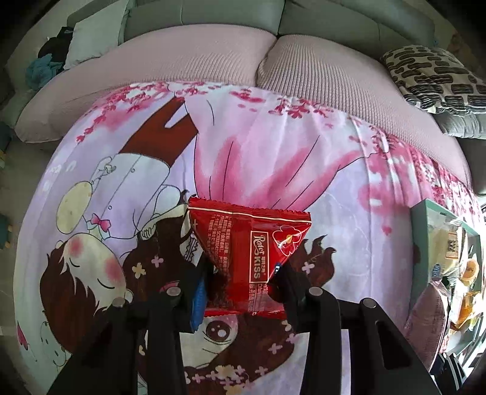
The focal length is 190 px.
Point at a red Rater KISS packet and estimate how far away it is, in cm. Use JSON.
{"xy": [249, 242], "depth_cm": 9.4}
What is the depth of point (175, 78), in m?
0.273
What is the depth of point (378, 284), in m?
0.138
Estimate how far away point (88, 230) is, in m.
0.138
